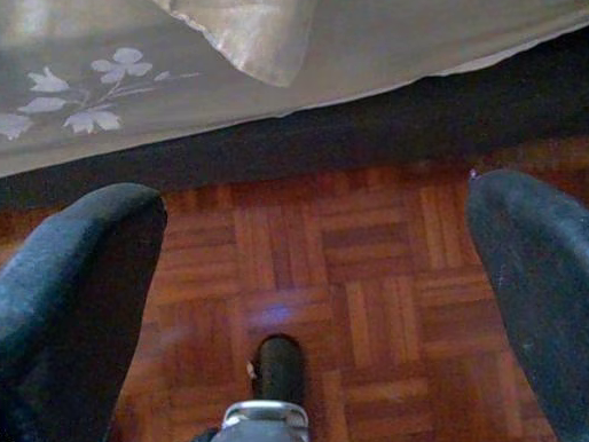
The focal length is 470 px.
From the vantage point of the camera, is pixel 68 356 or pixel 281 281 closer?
pixel 68 356

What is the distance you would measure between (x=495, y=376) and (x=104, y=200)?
2.261 feet

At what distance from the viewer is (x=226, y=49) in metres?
0.269

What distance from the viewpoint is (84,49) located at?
0.323 meters

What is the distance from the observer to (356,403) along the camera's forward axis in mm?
658

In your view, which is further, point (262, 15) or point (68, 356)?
point (262, 15)

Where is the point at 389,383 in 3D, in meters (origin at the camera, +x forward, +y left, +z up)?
(0.658, -0.137, -0.235)

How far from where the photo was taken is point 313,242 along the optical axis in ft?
2.230

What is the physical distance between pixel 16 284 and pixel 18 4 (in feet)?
1.012

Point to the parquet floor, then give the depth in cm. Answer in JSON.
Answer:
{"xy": [340, 258], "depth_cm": 67.6}

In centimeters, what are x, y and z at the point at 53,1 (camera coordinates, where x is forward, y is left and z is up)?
(29.7, 15.0, 13.6)

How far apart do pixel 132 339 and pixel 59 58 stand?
30.6 centimetres

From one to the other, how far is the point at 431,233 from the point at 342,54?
1.278 ft

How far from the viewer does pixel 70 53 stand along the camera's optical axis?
1.064 feet

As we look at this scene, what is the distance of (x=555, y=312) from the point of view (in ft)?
0.224

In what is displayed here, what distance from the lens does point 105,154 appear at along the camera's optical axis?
47.5 centimetres

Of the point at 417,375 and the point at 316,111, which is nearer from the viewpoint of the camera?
the point at 316,111

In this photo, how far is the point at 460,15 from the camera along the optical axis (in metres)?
0.328
